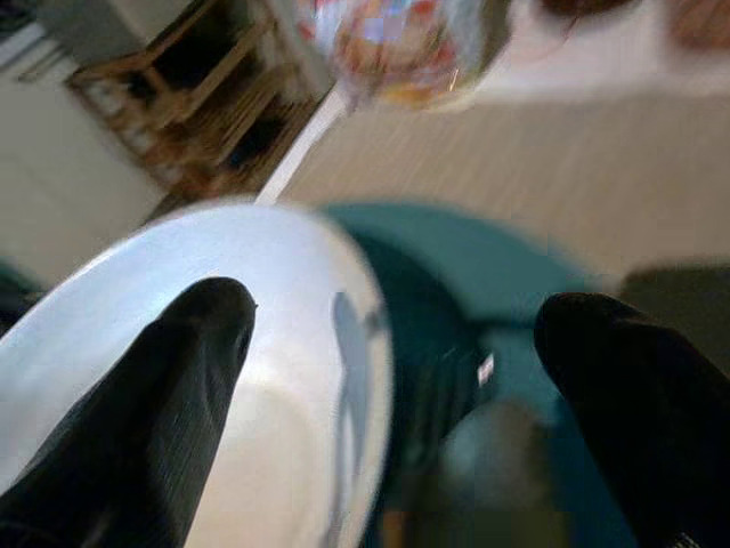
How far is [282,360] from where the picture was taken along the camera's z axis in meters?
0.161

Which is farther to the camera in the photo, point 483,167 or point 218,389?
point 483,167

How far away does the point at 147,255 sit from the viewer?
6.73 inches

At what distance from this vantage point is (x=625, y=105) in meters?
0.214

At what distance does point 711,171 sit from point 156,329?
19.6cm

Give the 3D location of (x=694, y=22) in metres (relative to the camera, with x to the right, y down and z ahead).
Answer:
(0.137, -0.102, 0.193)

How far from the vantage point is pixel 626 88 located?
0.724ft

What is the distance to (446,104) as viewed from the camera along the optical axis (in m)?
0.272

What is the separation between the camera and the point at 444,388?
5.25 inches

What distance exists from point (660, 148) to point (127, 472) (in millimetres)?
214

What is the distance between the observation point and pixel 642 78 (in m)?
0.220

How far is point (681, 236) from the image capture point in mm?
160

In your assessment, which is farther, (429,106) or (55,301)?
(429,106)

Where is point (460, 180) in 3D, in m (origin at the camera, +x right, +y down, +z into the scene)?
(0.047, -0.043, 0.228)

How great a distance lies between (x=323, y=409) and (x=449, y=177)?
136mm

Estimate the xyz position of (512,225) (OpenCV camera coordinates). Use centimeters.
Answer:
(6.3, -1.8, 19.5)

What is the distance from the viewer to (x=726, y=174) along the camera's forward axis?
0.556 ft

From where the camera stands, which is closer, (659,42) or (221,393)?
(221,393)

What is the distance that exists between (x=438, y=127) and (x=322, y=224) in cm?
14.7

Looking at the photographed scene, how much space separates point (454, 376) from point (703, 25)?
0.600 feet

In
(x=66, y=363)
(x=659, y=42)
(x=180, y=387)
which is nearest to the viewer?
(x=180, y=387)

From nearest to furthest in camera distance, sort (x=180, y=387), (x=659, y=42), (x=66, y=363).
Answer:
(x=180, y=387)
(x=66, y=363)
(x=659, y=42)

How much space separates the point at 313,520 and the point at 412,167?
0.179 m
